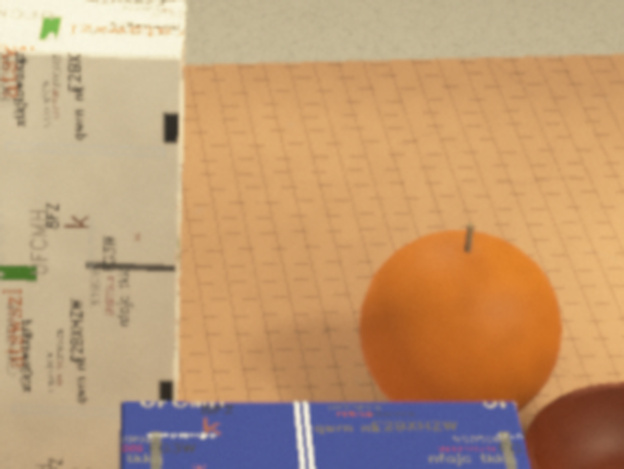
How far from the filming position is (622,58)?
1012mm

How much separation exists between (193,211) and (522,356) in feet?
0.613

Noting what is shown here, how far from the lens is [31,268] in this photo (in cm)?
69.0

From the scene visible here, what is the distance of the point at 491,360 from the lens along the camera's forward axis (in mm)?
746

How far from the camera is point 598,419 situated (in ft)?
2.522

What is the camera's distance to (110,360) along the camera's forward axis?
2.325 feet

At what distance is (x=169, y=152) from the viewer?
2.192 feet

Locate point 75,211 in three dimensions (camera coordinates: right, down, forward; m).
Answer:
(-0.070, -0.007, 0.679)

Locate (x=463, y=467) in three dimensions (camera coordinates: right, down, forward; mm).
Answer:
(32, 49, 483)

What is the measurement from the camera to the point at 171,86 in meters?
0.656

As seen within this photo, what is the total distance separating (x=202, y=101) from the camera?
0.962m
